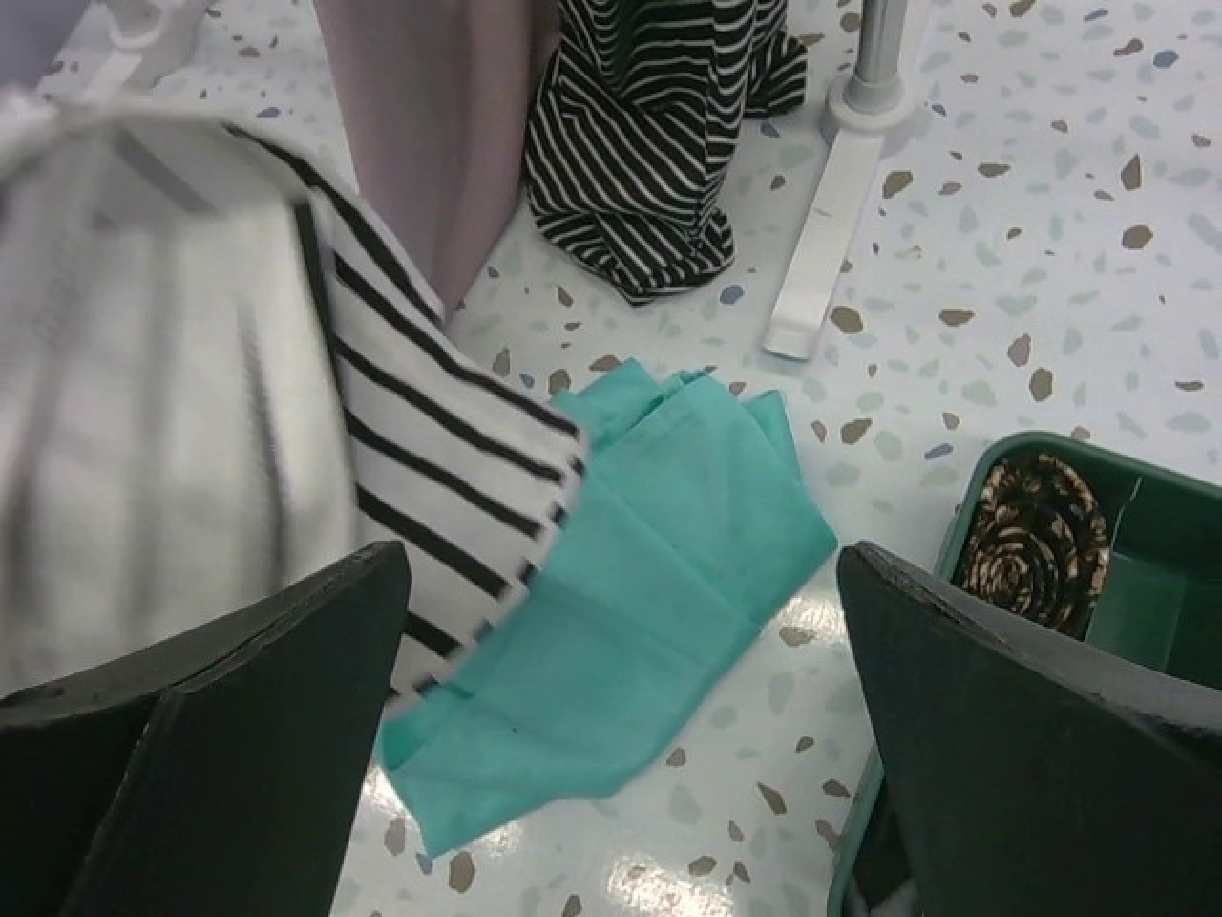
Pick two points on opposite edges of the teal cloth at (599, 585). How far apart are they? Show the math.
Physical span ≈ 27.5 cm
Opposite edges: (409, 809), (764, 393)
Span in pixels = √((764 - 409)² + (809 - 393)²) = 547 px
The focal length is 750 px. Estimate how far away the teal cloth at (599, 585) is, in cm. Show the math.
Depth = focal length × physical span / span in pixels = 750 × 27.5 / 547 = 37.7 cm
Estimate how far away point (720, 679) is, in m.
0.392
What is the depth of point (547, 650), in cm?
39.4
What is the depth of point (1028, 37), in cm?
49.2
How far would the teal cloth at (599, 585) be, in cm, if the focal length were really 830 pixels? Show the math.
Depth = focal length × physical span / span in pixels = 830 × 27.5 / 547 = 41.7 cm
